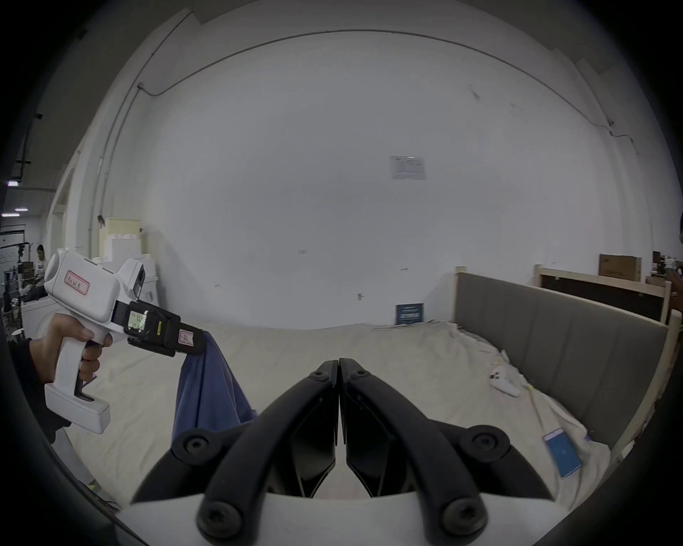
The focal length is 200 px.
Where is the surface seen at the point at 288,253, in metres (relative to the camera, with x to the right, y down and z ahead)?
(-0.330, -0.123, 1.210)

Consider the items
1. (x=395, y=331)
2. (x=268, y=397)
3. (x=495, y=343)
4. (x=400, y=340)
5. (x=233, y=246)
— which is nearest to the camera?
(x=268, y=397)

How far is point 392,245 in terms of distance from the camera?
3.868 ft

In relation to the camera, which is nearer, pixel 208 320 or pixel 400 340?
pixel 400 340

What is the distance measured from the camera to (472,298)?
88.1 cm

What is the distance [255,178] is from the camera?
1.17 m

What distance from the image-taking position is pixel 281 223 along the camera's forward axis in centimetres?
119.2

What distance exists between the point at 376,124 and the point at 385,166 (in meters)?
0.32

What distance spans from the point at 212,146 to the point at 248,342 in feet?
4.75

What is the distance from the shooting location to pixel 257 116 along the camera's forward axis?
3.637 ft

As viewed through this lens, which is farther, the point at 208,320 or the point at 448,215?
the point at 208,320

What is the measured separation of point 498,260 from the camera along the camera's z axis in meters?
1.15

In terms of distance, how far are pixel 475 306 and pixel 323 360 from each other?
75.7 cm

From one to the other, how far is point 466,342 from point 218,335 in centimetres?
130.3

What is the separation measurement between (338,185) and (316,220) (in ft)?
0.85

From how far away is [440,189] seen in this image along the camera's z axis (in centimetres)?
112.5

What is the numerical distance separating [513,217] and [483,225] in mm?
309

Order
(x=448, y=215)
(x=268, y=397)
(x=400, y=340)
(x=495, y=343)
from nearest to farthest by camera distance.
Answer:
(x=268, y=397) → (x=495, y=343) → (x=400, y=340) → (x=448, y=215)

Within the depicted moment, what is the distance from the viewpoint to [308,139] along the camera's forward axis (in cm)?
112.4

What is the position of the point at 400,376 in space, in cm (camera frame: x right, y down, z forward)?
(20.2, 36.0, 62.8)

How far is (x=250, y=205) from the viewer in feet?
3.90

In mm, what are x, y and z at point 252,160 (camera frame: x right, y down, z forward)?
(-610, -770, 1151)

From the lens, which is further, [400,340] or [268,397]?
[400,340]
